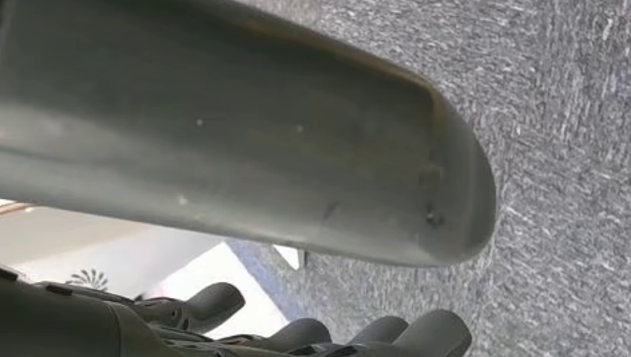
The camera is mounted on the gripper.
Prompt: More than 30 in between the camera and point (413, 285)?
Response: Yes.

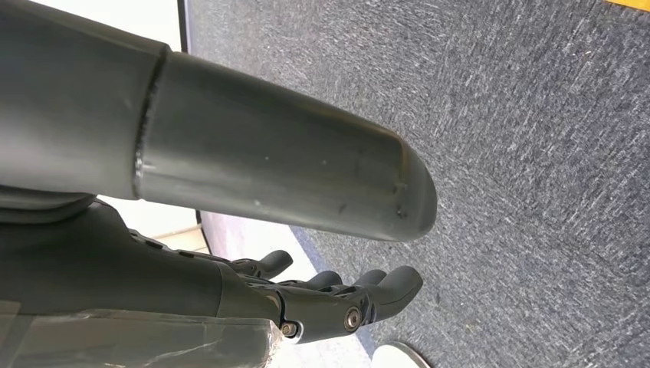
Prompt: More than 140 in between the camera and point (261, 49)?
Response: No.

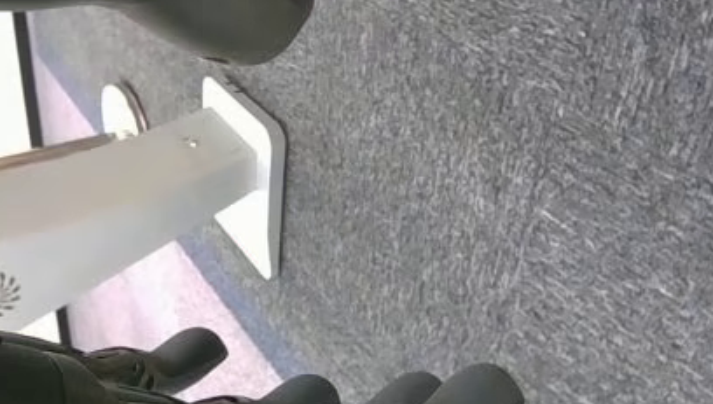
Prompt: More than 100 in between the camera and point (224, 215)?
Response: No.

